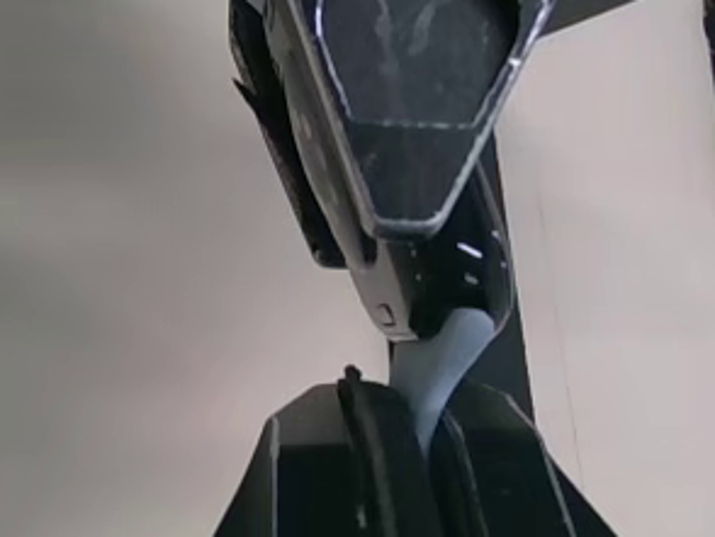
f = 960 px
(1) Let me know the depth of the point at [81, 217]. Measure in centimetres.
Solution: 17.1 centimetres
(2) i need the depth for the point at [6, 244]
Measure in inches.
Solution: 6.3 inches
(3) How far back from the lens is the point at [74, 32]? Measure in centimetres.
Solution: 17.9 centimetres
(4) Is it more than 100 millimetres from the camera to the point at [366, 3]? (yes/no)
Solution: no
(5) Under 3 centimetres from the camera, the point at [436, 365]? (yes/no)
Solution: no
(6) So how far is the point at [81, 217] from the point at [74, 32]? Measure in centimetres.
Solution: 3.7 centimetres
